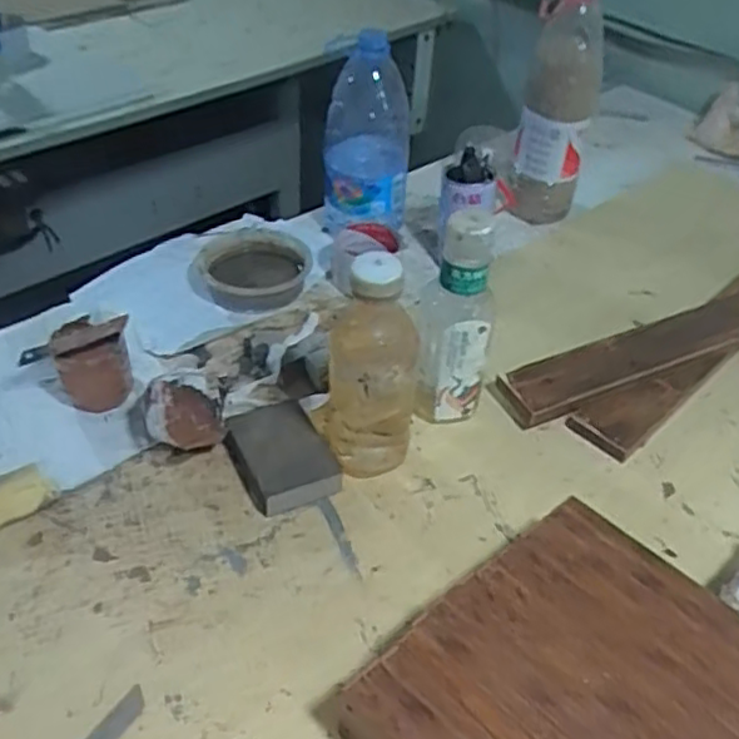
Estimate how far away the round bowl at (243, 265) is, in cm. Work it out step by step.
Endpoints: (190, 268), (312, 268)
Real span ≈ 13.8 cm
Span in the image = 312 - 190 = 122 px
Focal length ≈ 780 px
Depth = focal length · real span / span in the image = 780 · 13.8 / 122 = 88.2 cm
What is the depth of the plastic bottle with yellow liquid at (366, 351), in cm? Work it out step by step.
Endpoints: (377, 251), (366, 478)
Real span ≈ 18.0 cm
Span in the image = √((377 - 366)² + (478 - 251)²) = 227 px
Depth = focal length · real span / span in the image = 780 · 18.0 / 227 = 61.9 cm
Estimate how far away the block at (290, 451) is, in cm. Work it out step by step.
Endpoints: (260, 407), (305, 505)
Real span ≈ 9.3 cm
Span in the image = √((305 - 260)² + (505 - 407)²) = 108 px
Depth = focal length · real span / span in the image = 780 · 9.3 / 108 = 67.2 cm
